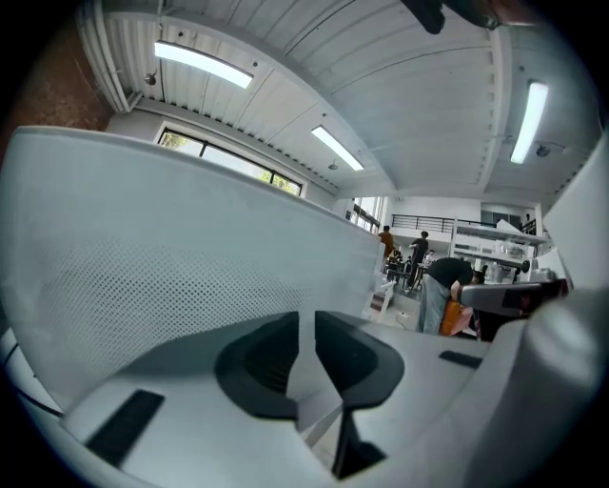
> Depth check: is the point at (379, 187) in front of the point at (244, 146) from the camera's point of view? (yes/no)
no
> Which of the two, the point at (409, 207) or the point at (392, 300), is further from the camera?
the point at (409, 207)
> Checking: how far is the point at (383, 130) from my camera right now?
1.67m
